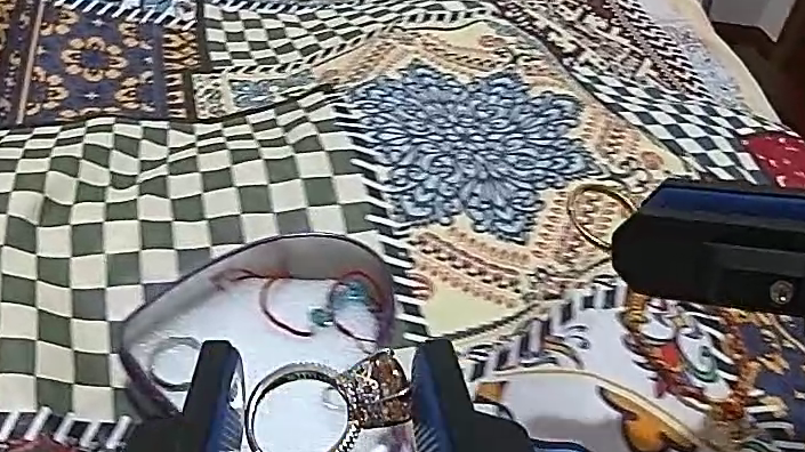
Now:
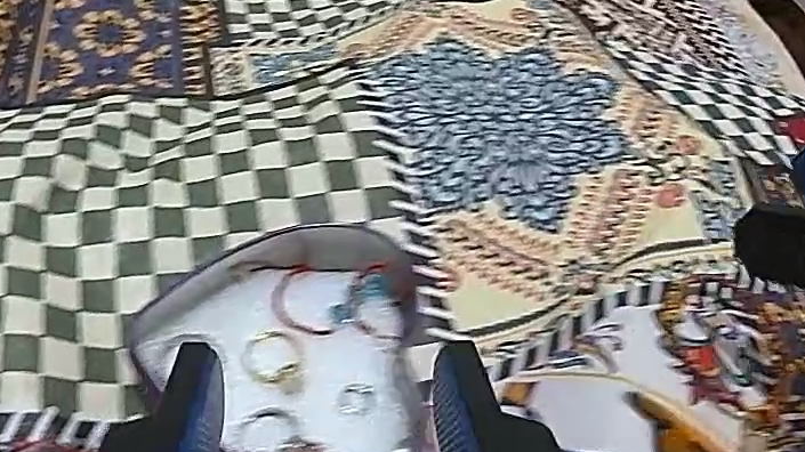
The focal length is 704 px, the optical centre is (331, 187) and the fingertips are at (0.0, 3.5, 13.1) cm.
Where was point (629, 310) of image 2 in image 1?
[595, 313]
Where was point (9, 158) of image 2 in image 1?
[2, 173]
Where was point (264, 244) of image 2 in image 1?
[245, 254]
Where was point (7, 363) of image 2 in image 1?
[3, 365]
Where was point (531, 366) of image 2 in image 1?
[503, 367]
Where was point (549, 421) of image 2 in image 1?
[521, 417]
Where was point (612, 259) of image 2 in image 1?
[578, 267]
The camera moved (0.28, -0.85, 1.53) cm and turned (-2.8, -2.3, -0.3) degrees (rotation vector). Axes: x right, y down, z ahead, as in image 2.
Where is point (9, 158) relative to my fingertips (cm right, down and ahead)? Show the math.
In image 1: (2, 173)
Lens distortion: too large to triangulate
Depth by eye ~ 27.8 cm
Right of the camera ~ -13.7 cm
Down from the camera ~ -1.2 cm
Offset = (right, down, depth) - fingertips = (-13.7, -1.2, 27.8) - (0.0, 3.5, 13.1) = (-13.7, -4.7, 14.7) cm
Between the fingers? no
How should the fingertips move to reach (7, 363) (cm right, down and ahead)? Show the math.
In image 1: (3, 365)
Lens distortion: large, but it has little effect on this depth
Without the rotation = (3, 365) rotated by (2.8, 2.3, 0.3) degrees = (39, 324)
Shift in y = 324 - 363 = -39 px
Pixels from centre = 324 - 187 = 137 px
Depth = (focal length * move down - pixels from centre * move ahead) / shift = (704 * (-0.85) - 137 * 1.53) / (-39) = (-598.4 - 209.61) / (-39) = -808.01 / (-39) = 20.7 cm
Right of the camera ~ -10.6 cm
Down from the camera ~ 5.8 cm
Offset = (right, down, depth) - fingertips = (-10.6, 5.8, 20.7) - (0.0, 3.5, 13.1) = (-10.6, 2.3, 7.6) cm
Between the fingers? no
